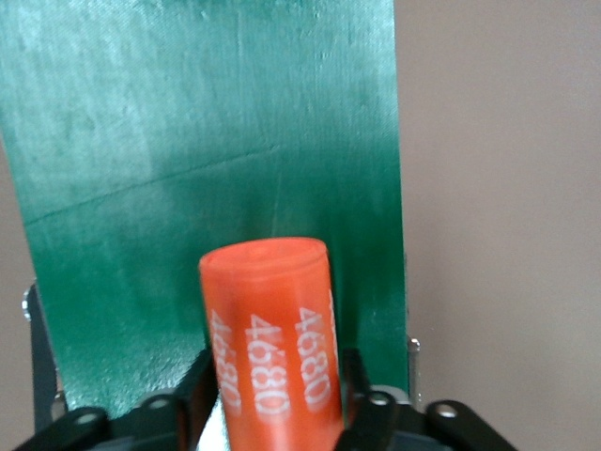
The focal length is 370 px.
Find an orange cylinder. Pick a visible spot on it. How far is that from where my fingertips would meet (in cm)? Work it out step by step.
Where the fingertips would meet: pixel (280, 367), depth ~ 16.4 cm
Orange cylinder: pixel (266, 287), depth ~ 11.1 cm
Forward = object depth - fingertip depth = 11.1 - 16.4 = -5.3 cm
Right of the fingertips ~ -0.1 cm
Down from the fingertips ~ -4.5 cm
Distance = sqrt(forward**2 + right**2 + down**2) = sqrt((-5.3)**2 + (-0.1)**2 + (-4.5)**2) = 7.0 cm
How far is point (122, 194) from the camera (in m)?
0.14
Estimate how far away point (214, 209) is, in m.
0.14
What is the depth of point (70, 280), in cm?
14.3
